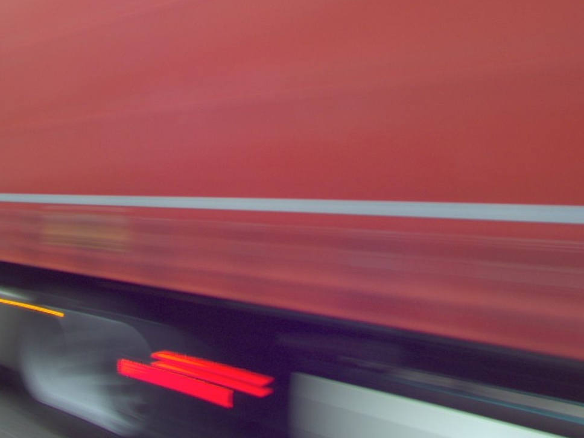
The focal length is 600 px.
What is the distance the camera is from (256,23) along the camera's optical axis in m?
2.56

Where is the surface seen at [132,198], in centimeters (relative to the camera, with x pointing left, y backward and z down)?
(80, -294, -10)

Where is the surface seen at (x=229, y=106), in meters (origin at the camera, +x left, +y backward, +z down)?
(0.28, -2.69, -0.49)

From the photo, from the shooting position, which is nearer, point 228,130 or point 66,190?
point 228,130

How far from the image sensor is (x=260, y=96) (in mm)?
2576

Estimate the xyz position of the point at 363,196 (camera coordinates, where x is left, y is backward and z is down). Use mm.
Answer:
(-247, -2186, -81)

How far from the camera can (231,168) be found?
8.75 feet

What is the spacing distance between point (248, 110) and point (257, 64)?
20cm

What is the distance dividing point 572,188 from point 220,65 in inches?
59.8

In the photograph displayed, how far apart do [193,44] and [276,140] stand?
2.24 feet

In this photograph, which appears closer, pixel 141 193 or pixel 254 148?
pixel 254 148

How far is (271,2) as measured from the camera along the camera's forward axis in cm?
254

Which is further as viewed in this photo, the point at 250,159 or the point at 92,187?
the point at 92,187

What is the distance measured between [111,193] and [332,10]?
1423 mm

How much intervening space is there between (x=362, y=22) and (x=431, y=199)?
0.72 meters

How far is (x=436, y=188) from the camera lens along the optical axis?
2102 millimetres

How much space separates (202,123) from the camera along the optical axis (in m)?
2.81

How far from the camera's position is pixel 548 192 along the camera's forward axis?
6.21ft

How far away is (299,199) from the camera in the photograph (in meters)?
2.33

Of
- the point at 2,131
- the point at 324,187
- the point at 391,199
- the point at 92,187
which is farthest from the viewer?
the point at 2,131

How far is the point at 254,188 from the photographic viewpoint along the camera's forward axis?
2562 millimetres

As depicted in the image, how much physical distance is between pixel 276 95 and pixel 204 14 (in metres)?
0.58

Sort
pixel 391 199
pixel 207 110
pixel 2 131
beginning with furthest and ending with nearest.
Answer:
1. pixel 2 131
2. pixel 207 110
3. pixel 391 199
